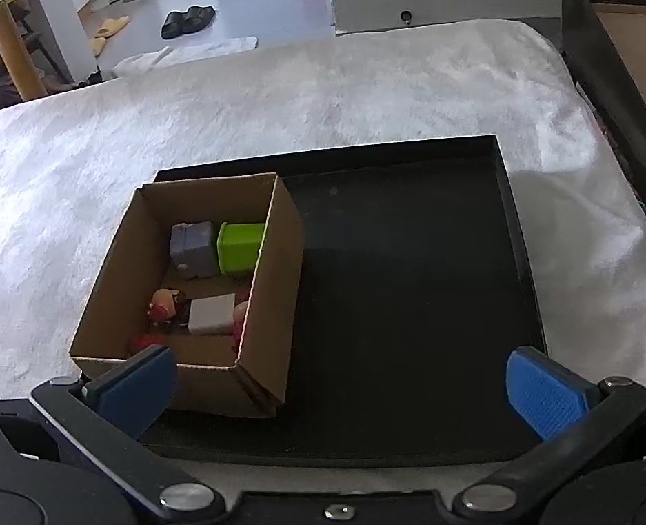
[request] What's the range from the camera to the surface at (587,242)? Tell me briefly.
[reply] Roughly 42.9 cm.
[request] Estimate how far from the lens the surface at (68,127) is. Tell me briefly.
[reply] Maybe 79.7 cm.
[request] From the camera, how far is the surface at (553,464)? Tell me briefly.
[reply] The camera is 6.3 cm from the surface at (553,464).
[request] Need depth of the surface at (227,145) from the camera. Tell me briefly.
[reply] It's roughly 66.2 cm from the lens.
[request] What distance separates the surface at (324,117) from the camera? Tell me briefly.
[reply] Estimated at 66.6 cm.
[request] Depth to the surface at (323,459), please. Tell me briefly.
[reply] The camera is 35.8 cm from the surface at (323,459).
[request] From the camera, how far is the surface at (235,47)? Tell me briefly.
[reply] 184.1 cm from the camera.
